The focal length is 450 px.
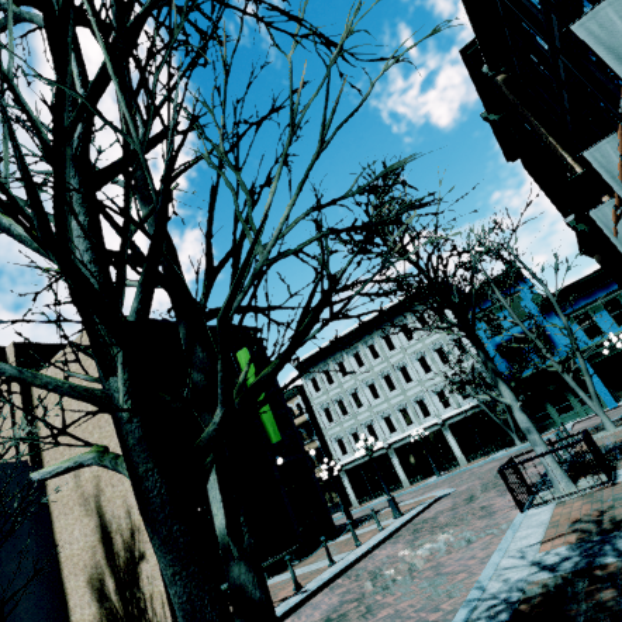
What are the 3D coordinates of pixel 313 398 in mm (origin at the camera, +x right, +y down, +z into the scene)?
(30, 8170, 42467)

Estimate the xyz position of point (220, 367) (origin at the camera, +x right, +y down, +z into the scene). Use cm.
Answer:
(-44, 27, 214)

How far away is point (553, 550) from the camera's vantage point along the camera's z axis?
7585 mm

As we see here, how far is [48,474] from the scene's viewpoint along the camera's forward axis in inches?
101

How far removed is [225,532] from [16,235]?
2.12 meters

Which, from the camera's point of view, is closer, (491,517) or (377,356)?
(491,517)

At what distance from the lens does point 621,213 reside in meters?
14.3

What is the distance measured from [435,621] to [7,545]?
57.3 ft

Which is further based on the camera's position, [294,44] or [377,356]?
[377,356]

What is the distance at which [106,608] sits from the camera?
16062 mm

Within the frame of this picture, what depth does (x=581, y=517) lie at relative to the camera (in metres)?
8.97

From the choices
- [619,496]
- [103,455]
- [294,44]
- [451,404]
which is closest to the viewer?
[294,44]

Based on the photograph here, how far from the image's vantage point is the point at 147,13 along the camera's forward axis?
174cm

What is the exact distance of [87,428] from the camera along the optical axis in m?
17.8

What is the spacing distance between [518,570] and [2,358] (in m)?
23.0

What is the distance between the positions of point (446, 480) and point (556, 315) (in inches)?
542

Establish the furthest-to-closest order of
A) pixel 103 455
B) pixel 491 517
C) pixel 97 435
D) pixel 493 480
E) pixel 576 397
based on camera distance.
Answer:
1. pixel 576 397
2. pixel 493 480
3. pixel 97 435
4. pixel 491 517
5. pixel 103 455

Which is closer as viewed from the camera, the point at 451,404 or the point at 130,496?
the point at 130,496

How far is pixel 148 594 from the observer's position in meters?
15.0

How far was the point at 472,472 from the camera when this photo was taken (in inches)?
1126

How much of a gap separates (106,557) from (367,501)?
87.1 feet

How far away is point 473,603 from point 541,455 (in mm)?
5291

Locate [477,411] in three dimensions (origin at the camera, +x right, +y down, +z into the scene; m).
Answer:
(12.29, 7.48, 35.15)
